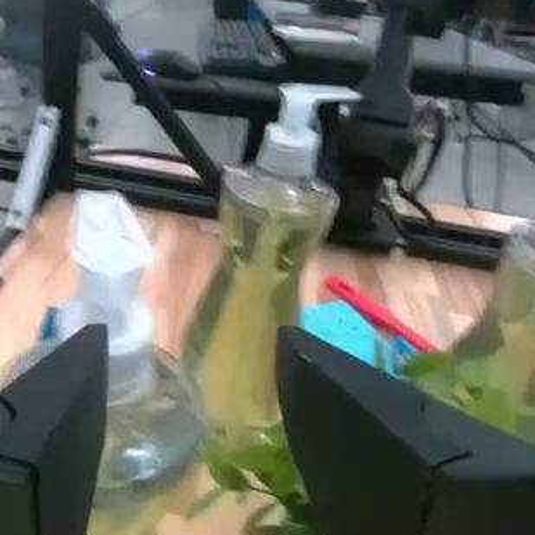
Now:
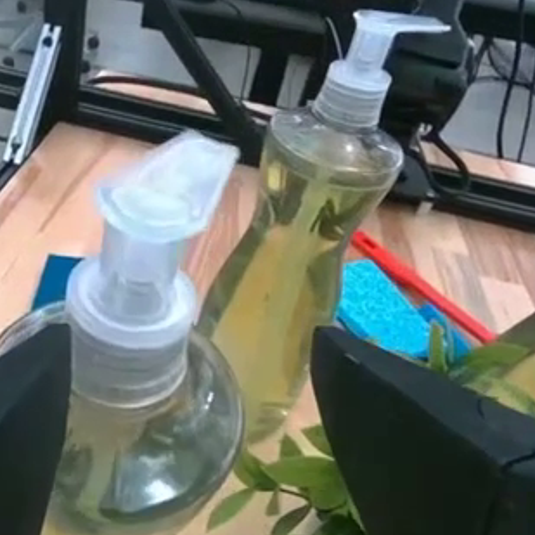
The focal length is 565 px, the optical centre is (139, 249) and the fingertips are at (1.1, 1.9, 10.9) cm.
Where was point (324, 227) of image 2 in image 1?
[279, 262]
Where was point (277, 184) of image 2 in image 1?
[235, 228]
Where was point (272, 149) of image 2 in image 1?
[228, 199]
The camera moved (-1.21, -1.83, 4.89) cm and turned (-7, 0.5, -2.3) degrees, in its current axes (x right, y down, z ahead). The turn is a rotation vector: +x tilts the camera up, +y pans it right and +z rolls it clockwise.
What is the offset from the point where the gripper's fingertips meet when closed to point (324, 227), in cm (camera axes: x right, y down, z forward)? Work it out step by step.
Same point in image 1: (279, 262)
Lens distortion: small
With the camera's turn undone = (279, 262) rotated by (7, -0.5, 2.3) degrees = (275, 198)
Shift in x = 275 - 324 = -49 px
Pixels from centre = 275 - 139 = 136 px
Depth = (focal length * move right - pixels from centre * move ahead) / shift = (565 * (-1.21) - 136 * 4.89) / (-49) = (-683.65 - 665.04) / (-49) = -1348.69 / (-49) = 27.5 cm
Right of the camera = (x - centre x) * depth / focal length = (324 - 139) * 27.5 / 565 = 9.0 cm
Down from the camera = (y - centre y) * depth / focal length = (227 - 249) * 27.5 / 565 = -1.1 cm
Offset = (right, down, depth) - fingertips = (9.0, -1.1, 27.5) - (1.1, 1.9, 10.9) = (7.9, -3.0, 16.6) cm
Would the fingertips close on that exact spot? no
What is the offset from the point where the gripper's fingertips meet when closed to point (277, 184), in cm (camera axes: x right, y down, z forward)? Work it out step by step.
Same point in image 1: (235, 228)
Lens distortion: small
With the camera's turn undone = (235, 228) rotated by (7, -0.5, 2.3) degrees = (233, 162)
Shift in x = 233 - 277 = -44 px
Pixels from centre = 233 - 139 = 94 px
Depth = (focal length * move right - pixels from centre * move ahead) / shift = (565 * (-1.21) - 94 * 4.89) / (-44) = (-683.65 - 459.66) / (-44) = -1143.31 / (-44) = 26.0 cm
Right of the camera = (x - centre x) * depth / focal length = (277 - 139) * 26.0 / 565 = 6.4 cm
Down from the camera = (y - centre y) * depth / focal length = (184 - 249) * 26.0 / 565 = -3.0 cm
Offset = (right, down, depth) - fingertips = (6.4, -3.0, 26.0) - (1.1, 1.9, 10.9) = (5.3, -4.9, 15.1) cm
Would the fingertips close on that exact spot? no
